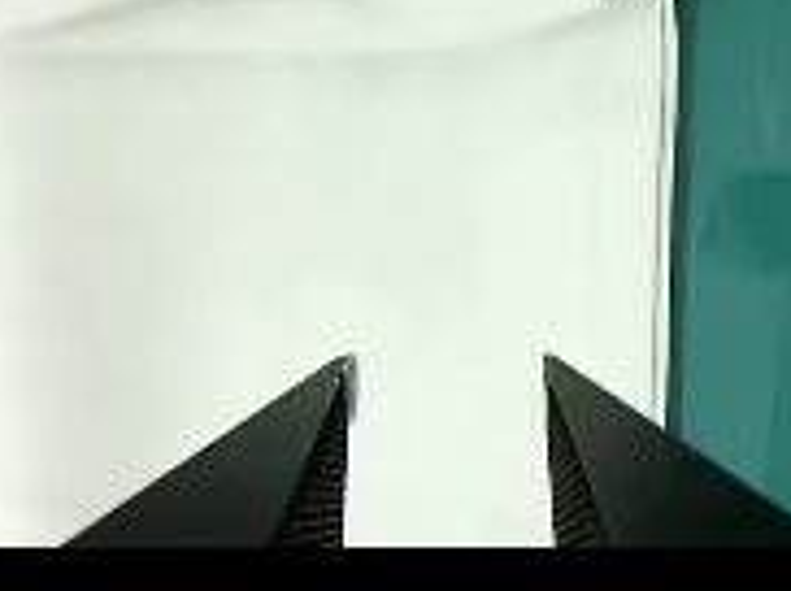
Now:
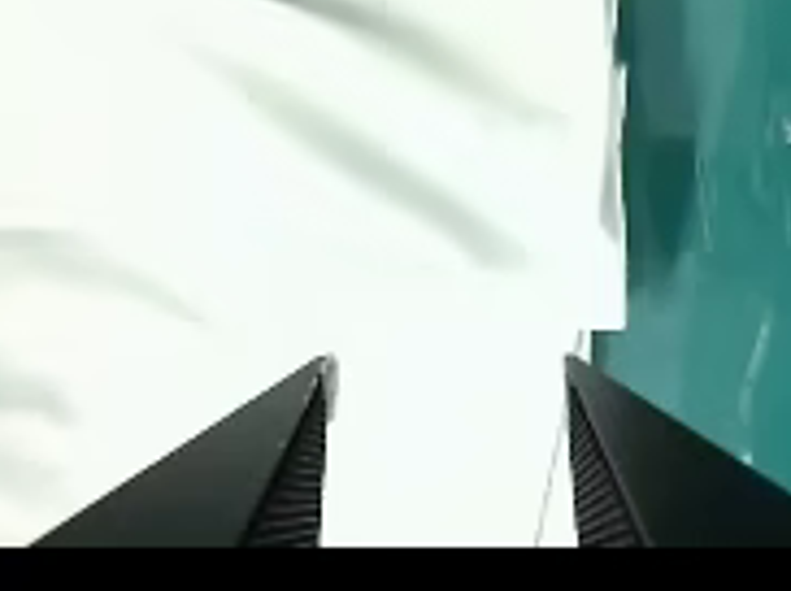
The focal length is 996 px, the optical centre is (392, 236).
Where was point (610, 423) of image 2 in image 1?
on the gripper
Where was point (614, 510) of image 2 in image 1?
on the gripper
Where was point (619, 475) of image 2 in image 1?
on the gripper
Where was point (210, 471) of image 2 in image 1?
on the gripper
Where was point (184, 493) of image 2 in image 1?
on the gripper
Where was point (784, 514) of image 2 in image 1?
on the gripper
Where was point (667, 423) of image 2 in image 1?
on the gripper
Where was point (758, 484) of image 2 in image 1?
on the gripper
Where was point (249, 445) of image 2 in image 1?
on the gripper
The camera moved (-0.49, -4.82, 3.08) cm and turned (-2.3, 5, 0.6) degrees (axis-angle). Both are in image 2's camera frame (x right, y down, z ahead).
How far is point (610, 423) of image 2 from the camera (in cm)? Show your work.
Match in image 1: it moves with the camera, so can't triangulate
Depth: about 14.7 cm
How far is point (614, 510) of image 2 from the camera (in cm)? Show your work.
Match in image 1: it moves with the camera, so can't triangulate
Depth: about 13.8 cm
